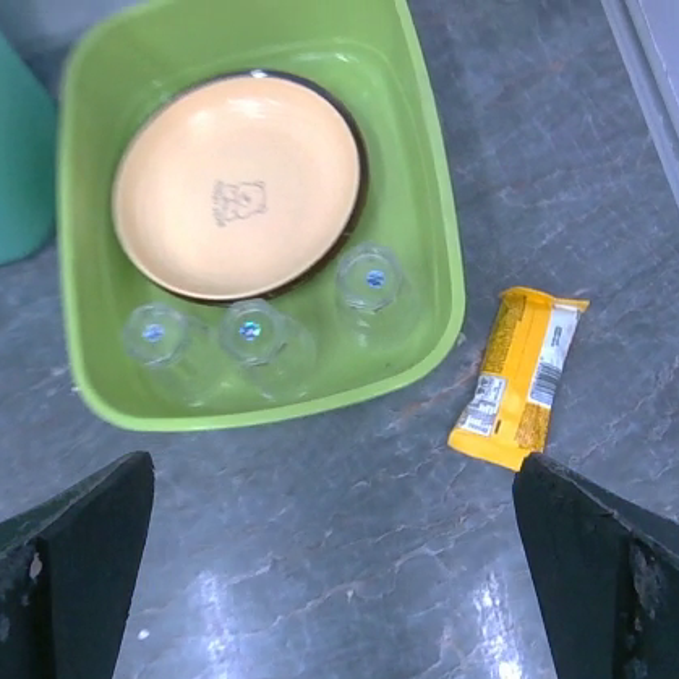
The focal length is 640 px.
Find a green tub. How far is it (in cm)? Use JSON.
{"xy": [355, 47], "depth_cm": 53.8}
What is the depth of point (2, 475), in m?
0.52
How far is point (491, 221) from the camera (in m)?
0.50
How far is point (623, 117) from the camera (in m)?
0.51
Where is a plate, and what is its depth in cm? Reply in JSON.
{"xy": [237, 185], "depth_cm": 52.1}
